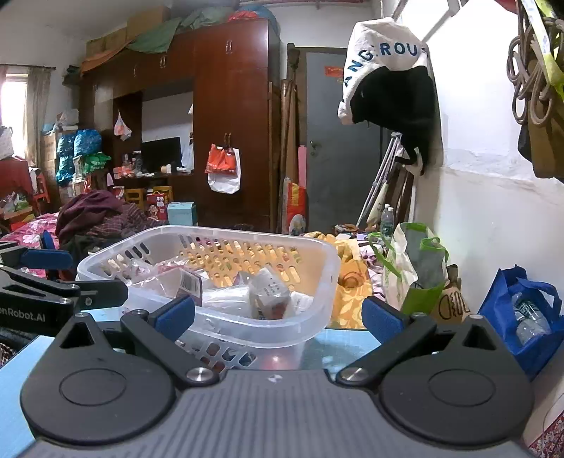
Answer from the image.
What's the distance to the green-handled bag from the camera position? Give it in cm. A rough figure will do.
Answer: 67 cm
